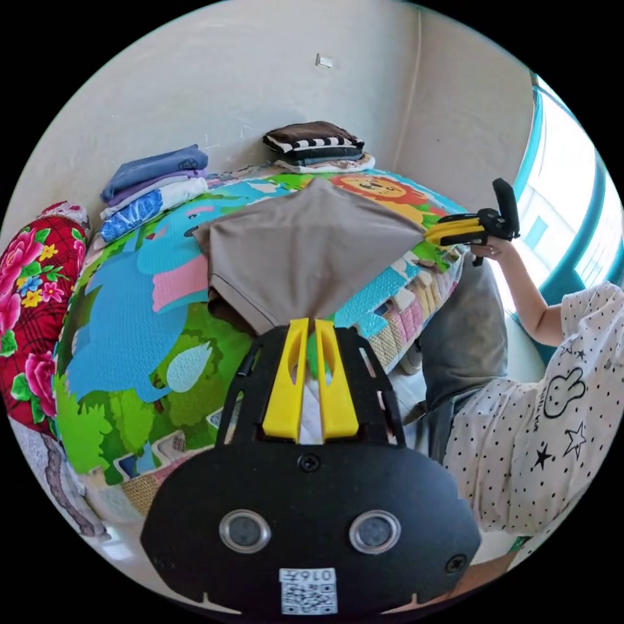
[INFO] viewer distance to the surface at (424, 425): 36 centimetres
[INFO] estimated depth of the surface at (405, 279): 29 centimetres
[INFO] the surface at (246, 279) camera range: 25 centimetres
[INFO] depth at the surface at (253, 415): 6 centimetres
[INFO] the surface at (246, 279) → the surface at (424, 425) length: 51 centimetres
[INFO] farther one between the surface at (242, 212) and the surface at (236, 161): the surface at (236, 161)
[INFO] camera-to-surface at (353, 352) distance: 9 centimetres
